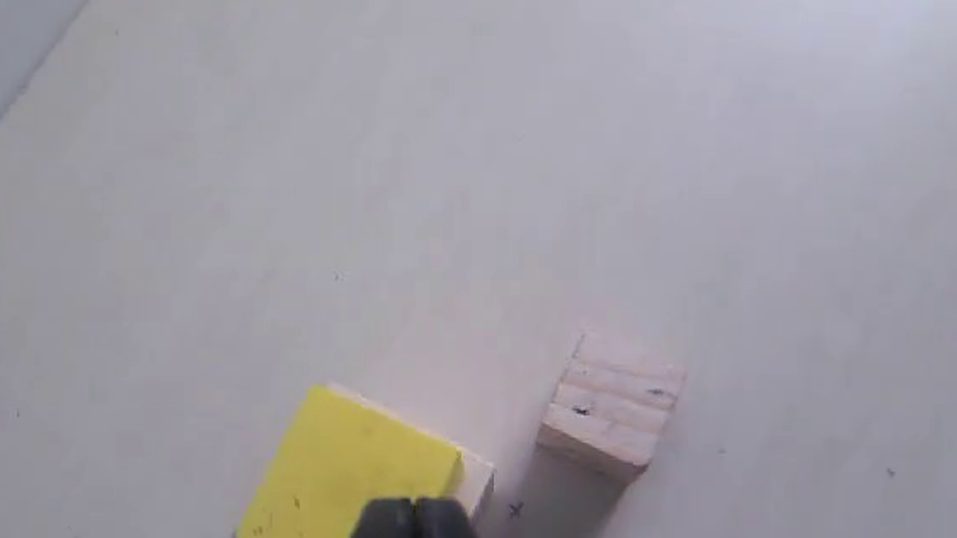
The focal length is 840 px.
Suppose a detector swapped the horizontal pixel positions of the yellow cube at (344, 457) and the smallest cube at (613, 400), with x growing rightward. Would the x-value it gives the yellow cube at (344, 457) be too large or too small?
Too large
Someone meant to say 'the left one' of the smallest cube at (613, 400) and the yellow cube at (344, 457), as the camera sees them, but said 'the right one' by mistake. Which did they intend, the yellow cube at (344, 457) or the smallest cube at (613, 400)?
The yellow cube
